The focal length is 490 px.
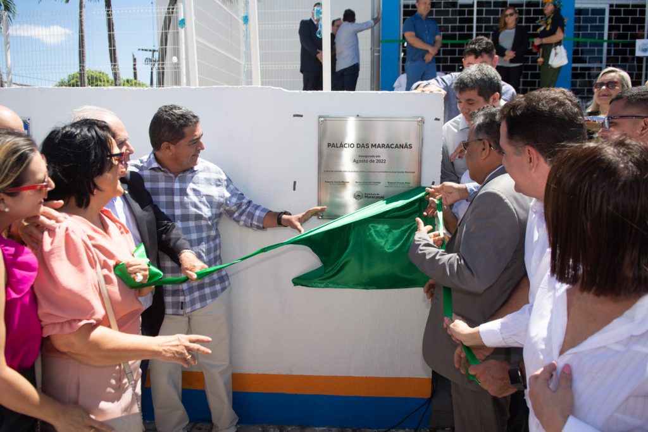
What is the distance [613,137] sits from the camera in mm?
1357

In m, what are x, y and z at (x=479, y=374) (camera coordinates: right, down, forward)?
(0.66, 0.67, 2.10)

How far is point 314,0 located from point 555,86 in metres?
5.96

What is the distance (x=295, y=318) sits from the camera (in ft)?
11.6

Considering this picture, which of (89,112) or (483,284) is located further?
(89,112)

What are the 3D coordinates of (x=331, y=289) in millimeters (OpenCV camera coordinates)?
(56, 522, 3506)

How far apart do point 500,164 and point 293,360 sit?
2.04 meters

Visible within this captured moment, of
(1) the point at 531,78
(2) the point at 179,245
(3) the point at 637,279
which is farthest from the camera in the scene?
(1) the point at 531,78

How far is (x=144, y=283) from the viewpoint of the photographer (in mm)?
2172

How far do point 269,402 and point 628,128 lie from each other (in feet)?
9.57

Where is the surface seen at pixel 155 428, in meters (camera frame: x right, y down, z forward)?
(-1.22, 1.54, 3.56)

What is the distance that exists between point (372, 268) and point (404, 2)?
8285 millimetres

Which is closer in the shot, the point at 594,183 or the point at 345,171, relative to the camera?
the point at 594,183

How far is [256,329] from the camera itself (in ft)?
11.7

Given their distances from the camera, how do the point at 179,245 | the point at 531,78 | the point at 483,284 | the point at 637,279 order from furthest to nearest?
the point at 531,78
the point at 179,245
the point at 483,284
the point at 637,279

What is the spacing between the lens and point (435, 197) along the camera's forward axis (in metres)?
2.92

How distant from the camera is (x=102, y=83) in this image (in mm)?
5629

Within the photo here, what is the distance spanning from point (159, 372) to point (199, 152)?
4.94ft

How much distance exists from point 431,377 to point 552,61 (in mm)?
6795

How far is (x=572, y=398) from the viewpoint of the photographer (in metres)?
1.31

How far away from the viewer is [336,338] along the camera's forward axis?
3.55 m

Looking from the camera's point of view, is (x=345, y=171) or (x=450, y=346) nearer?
(x=450, y=346)

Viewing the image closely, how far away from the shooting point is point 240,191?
346 cm
